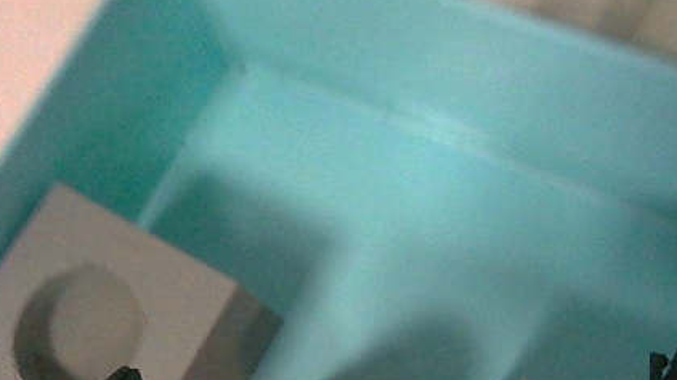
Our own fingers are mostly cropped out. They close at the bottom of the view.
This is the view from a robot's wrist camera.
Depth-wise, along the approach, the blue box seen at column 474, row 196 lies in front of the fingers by 8 in.
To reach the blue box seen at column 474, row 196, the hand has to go right.
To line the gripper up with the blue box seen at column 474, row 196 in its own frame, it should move 3 in to the right and 3 in down.
